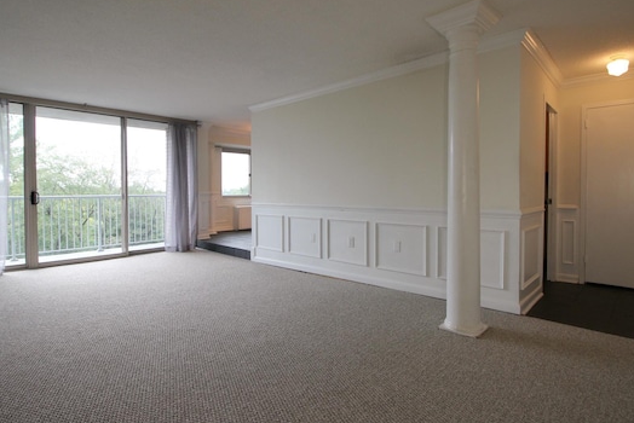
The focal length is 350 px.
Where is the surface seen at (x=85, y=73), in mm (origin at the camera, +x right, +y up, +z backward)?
(-2589, 1549, -3816)

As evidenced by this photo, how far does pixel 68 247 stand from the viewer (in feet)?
18.2

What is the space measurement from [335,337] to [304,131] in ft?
9.66

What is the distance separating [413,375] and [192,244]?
17.3 ft

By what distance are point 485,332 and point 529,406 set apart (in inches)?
36.4

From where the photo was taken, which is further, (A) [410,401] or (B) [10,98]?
(B) [10,98]

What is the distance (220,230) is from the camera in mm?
7854

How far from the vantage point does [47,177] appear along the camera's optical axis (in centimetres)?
516

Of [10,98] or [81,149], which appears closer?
[10,98]

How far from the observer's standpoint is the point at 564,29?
2.88 metres

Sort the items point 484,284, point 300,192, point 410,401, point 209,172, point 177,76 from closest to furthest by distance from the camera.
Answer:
point 410,401
point 484,284
point 177,76
point 300,192
point 209,172

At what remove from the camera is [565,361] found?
2.29 m

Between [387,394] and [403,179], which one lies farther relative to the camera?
[403,179]

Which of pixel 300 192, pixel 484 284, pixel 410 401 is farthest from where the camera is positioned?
pixel 300 192

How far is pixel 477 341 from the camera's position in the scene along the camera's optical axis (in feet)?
8.50

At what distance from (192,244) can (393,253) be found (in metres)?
4.12

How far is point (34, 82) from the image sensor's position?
13.6ft

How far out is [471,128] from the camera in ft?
8.91

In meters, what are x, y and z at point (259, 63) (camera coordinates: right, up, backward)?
(-0.61, 1.56, -3.64)

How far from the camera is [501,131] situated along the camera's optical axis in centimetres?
312

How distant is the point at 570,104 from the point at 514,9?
7.27 ft

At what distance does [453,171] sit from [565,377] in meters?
1.51

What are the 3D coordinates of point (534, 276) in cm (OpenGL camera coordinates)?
(211, -63, -348)
